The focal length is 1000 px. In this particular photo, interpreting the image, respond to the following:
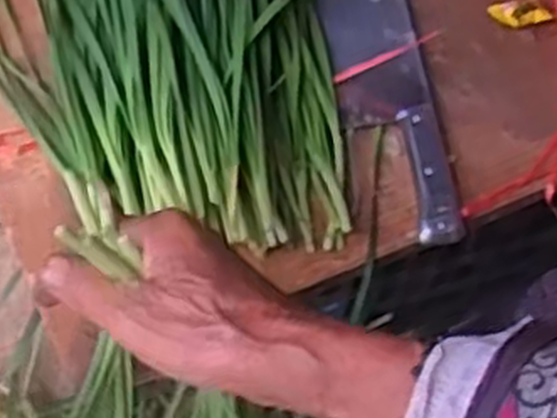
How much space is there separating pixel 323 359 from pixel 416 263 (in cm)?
47.7

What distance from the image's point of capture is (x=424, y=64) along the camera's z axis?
764 millimetres

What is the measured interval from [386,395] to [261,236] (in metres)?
0.293

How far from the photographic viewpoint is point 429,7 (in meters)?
0.795

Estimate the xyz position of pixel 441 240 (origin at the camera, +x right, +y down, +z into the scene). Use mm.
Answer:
(110, 21, 677)

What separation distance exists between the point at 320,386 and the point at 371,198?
0.325m

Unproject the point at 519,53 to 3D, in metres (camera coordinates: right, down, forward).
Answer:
(0.188, -0.121, 0.789)

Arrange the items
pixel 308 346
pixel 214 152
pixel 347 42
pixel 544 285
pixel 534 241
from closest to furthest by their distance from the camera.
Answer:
pixel 308 346, pixel 544 285, pixel 214 152, pixel 347 42, pixel 534 241

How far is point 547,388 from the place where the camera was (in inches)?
14.49

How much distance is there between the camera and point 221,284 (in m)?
0.417

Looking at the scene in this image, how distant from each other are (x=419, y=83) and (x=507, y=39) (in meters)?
0.091

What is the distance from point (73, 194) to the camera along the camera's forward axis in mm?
695

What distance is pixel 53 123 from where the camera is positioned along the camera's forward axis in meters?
0.711

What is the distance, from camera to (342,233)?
0.680 meters

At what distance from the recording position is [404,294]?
895mm

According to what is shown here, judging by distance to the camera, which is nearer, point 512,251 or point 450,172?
point 450,172

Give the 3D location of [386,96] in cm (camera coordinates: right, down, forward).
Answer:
(7.9, -8.2, 74.2)

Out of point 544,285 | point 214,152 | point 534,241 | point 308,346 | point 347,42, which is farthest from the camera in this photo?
point 534,241

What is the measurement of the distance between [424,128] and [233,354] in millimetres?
361

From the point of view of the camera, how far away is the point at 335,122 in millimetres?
715

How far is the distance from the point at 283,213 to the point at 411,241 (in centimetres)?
9.0

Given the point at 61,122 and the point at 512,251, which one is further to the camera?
the point at 512,251
